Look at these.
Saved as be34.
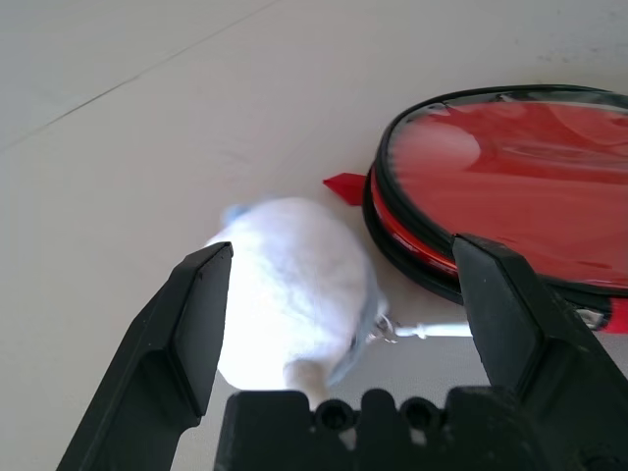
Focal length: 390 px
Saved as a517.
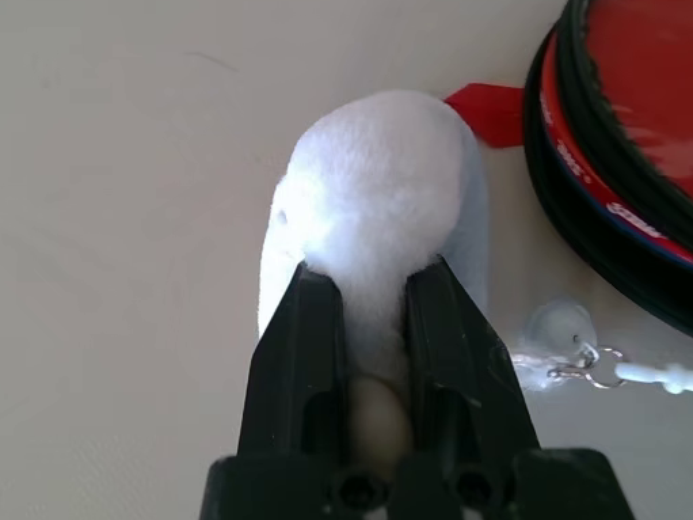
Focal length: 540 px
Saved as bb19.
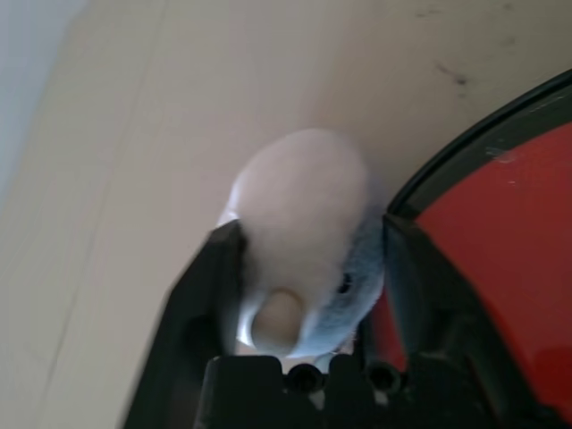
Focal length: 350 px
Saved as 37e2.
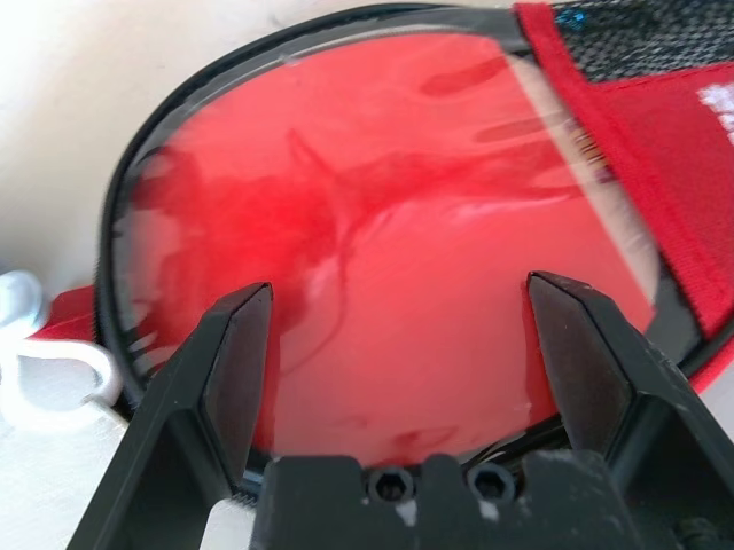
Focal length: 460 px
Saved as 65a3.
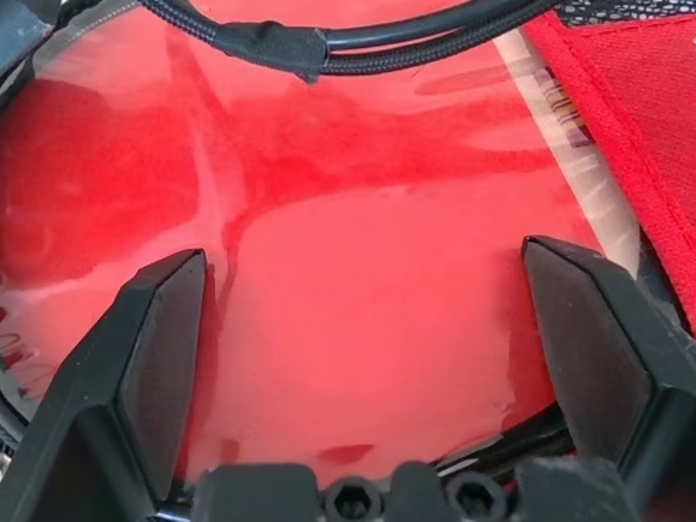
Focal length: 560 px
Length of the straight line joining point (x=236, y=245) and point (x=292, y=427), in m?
0.04
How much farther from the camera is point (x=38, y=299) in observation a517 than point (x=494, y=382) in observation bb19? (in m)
0.12
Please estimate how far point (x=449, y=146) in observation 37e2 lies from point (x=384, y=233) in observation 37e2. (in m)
0.04
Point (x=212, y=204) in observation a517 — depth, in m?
0.19
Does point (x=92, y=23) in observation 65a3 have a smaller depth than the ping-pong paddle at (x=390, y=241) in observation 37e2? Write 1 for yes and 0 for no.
0
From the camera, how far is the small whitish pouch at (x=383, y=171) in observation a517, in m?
0.11
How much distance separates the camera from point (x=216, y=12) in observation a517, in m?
0.25
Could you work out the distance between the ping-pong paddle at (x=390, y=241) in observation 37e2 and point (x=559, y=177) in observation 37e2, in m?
0.06
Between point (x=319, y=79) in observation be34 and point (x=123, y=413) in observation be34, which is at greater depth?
point (x=319, y=79) in observation be34
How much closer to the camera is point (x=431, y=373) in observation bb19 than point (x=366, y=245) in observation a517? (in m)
0.05
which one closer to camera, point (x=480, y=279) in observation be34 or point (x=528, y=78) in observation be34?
point (x=480, y=279) in observation be34
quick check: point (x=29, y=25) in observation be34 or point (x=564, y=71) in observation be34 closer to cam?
point (x=564, y=71) in observation be34
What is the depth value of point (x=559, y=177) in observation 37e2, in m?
0.14
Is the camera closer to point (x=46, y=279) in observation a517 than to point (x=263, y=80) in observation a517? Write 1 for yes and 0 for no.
1
